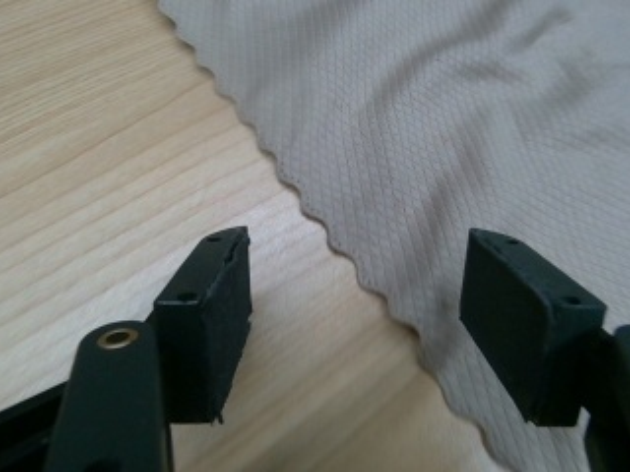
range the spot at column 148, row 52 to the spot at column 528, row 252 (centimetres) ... 14
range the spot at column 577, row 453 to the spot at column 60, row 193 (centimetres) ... 15
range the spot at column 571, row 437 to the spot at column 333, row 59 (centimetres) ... 13
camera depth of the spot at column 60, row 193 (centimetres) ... 12
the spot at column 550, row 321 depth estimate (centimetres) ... 7
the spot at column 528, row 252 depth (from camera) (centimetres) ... 8
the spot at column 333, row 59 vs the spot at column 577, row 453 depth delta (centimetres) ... 6
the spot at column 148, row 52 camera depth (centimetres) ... 15
